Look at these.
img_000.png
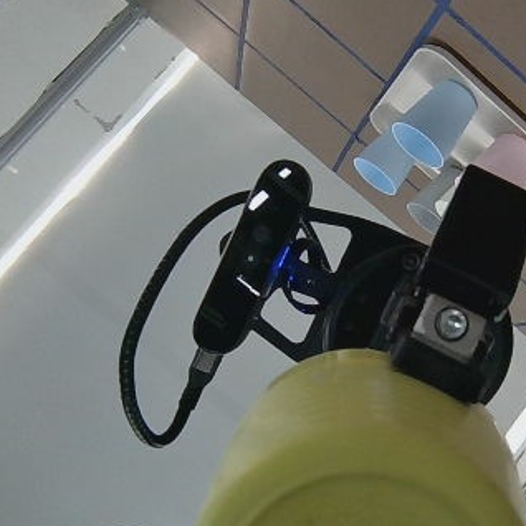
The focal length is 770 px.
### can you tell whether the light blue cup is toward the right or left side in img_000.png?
right

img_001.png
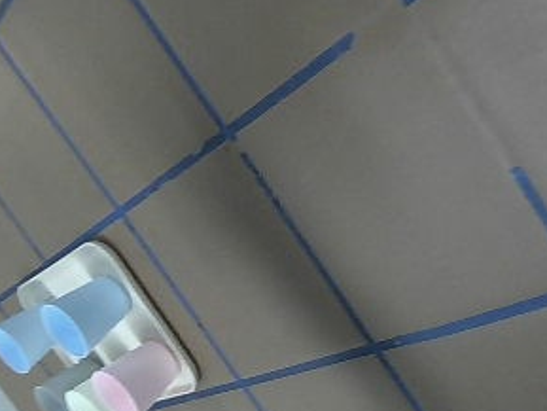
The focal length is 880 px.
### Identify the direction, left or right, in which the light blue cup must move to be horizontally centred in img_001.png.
right

